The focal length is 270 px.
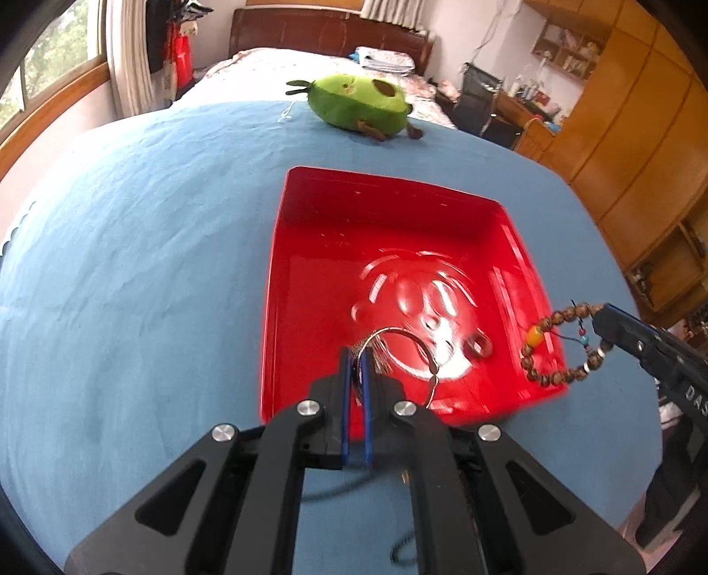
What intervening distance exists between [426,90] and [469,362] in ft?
7.571

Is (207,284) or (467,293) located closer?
(207,284)

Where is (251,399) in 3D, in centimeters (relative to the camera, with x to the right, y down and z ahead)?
(-8.1, 8.5, 19.0)

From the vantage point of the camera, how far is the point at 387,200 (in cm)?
28.4

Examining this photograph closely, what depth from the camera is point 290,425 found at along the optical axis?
7.1cm

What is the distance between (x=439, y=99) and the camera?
189.4cm

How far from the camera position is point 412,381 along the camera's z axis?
22.6cm

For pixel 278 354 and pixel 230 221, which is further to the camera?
pixel 230 221

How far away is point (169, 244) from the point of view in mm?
241

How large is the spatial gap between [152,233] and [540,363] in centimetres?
43.3

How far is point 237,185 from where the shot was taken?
0.989 ft

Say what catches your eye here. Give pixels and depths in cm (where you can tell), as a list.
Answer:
- blue cloth [132,265]: 21.9 cm
- thin silver metal ring [409,335]
- shallow red rectangular tin [508,247]: 27.8 cm
- yellow bead [535,337]: 21.2 cm

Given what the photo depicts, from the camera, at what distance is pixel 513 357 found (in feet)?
0.836

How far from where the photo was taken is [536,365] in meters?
0.214

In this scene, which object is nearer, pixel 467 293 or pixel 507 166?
pixel 467 293

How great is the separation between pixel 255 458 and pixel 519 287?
292mm

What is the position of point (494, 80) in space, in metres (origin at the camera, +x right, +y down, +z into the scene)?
(1.009, -1.520, 1.317)

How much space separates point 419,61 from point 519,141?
1.162 metres
